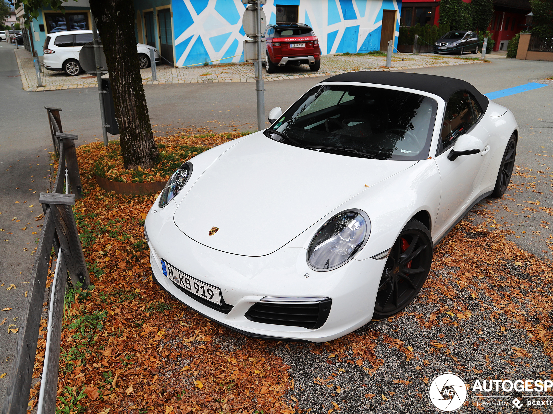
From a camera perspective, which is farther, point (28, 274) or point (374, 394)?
point (28, 274)

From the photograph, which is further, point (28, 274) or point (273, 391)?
point (28, 274)

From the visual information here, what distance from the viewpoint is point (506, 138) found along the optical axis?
4.48 meters

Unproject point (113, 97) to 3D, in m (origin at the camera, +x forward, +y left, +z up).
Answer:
(5.24, 2.11, 1.41)

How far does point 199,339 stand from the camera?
9.25 feet

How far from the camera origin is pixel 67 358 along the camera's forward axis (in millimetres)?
2664

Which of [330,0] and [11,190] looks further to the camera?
[330,0]

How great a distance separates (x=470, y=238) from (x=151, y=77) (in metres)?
14.3

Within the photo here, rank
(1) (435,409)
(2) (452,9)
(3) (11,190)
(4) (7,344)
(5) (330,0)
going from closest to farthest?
(1) (435,409)
(4) (7,344)
(3) (11,190)
(5) (330,0)
(2) (452,9)

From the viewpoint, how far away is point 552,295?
128 inches

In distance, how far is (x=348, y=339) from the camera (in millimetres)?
2829

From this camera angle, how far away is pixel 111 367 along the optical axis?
8.57ft

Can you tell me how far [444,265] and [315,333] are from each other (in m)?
1.77

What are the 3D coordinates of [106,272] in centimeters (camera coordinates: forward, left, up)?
(363, 152, -58)

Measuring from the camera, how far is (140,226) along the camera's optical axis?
4.44 meters

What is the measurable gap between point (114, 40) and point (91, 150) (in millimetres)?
2444

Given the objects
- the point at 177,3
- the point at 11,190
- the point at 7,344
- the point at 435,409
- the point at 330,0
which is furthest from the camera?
the point at 330,0

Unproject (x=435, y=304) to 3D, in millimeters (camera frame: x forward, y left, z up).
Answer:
(3197, -1222, -750)

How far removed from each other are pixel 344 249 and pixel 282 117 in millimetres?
1959

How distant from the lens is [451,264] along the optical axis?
3.70 metres

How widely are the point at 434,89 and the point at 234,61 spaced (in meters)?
17.2

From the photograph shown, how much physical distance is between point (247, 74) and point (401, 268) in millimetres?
14537

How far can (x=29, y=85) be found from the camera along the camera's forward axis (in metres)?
14.6
